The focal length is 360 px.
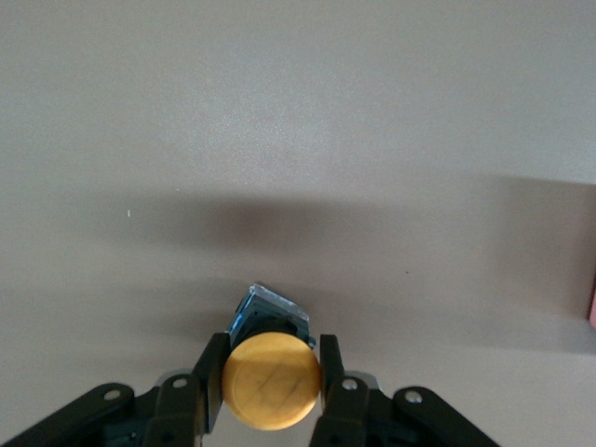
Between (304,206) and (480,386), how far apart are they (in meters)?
0.169

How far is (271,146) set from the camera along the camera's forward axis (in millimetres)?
211

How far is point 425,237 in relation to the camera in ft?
0.732

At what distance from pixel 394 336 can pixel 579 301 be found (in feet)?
0.413

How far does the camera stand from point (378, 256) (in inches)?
8.77

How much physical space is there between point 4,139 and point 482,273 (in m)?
0.295

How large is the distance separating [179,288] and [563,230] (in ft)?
0.802

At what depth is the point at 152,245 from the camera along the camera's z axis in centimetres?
21.3

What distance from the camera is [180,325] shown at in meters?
0.220

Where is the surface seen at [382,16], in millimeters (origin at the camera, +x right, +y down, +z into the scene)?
(47, -120, 205)

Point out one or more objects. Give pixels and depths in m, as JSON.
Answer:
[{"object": "yellow-orange cap", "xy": [271, 380], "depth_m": 0.134}]

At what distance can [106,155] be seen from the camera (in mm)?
205

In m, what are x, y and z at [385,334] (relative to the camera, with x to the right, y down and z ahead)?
(0.054, 0.070, 0.229)

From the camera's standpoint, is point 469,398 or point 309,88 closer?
point 309,88

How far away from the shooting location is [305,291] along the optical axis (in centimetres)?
22.2

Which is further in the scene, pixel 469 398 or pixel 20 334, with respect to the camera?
pixel 469 398

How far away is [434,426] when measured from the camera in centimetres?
9.5
